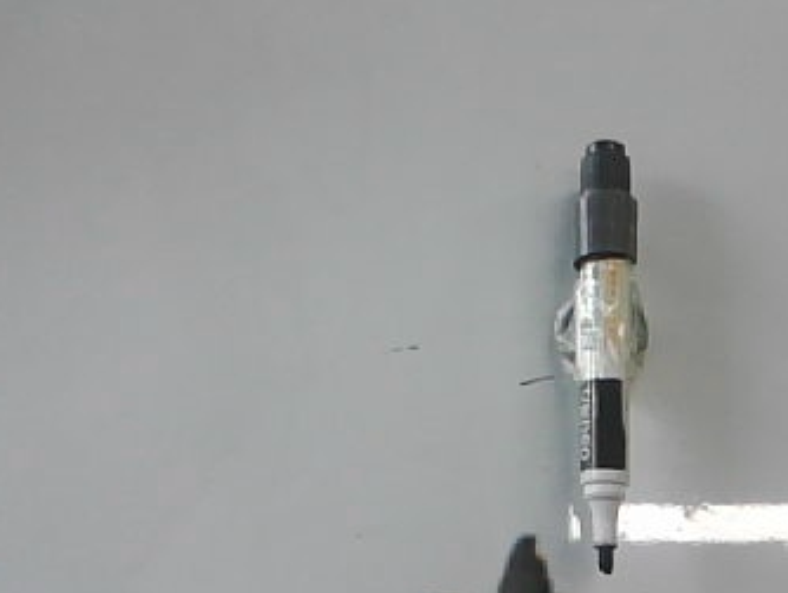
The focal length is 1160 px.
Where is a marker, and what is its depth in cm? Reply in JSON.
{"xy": [602, 350], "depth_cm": 34.9}
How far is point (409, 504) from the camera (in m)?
0.369
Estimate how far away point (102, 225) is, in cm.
38.6
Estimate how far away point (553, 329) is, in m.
0.379
